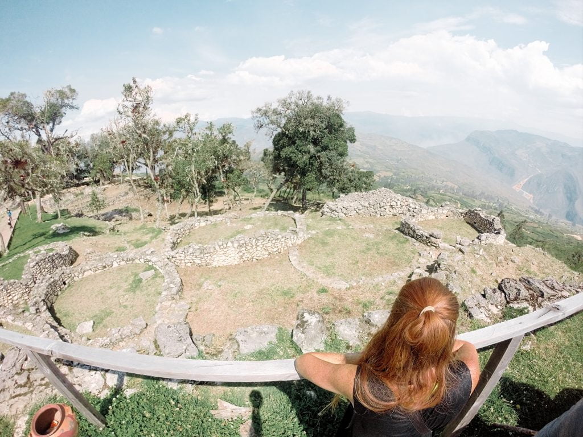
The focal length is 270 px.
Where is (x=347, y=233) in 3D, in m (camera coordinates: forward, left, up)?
(16.42, -3.34, -0.91)

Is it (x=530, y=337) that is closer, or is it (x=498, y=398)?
(x=498, y=398)

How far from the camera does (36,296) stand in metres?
11.2

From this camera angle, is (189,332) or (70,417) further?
(189,332)

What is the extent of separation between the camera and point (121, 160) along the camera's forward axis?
30.4 meters

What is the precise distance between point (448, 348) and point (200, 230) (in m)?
18.9

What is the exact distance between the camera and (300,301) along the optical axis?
1058cm

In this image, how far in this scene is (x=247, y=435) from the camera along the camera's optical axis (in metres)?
4.29

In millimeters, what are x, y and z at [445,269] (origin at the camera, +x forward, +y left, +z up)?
(10898, -6146, -2056)

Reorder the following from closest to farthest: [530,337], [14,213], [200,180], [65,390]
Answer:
[65,390], [530,337], [200,180], [14,213]

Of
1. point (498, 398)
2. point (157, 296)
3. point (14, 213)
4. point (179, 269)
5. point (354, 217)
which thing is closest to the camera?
point (498, 398)

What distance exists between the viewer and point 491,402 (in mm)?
4516

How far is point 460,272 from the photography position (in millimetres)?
10523

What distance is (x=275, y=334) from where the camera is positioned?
7.27 meters

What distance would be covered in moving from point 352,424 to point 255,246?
39.3 feet

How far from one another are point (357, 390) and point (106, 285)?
14.2 m

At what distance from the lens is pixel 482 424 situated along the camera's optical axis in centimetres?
425

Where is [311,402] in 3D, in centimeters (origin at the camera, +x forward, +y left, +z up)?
(468, -35, -316)

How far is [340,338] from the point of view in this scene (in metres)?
6.96

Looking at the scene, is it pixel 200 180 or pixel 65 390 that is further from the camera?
pixel 200 180

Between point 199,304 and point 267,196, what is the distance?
99.0ft

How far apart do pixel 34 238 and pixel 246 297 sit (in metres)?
19.7

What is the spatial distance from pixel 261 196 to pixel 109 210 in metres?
19.6
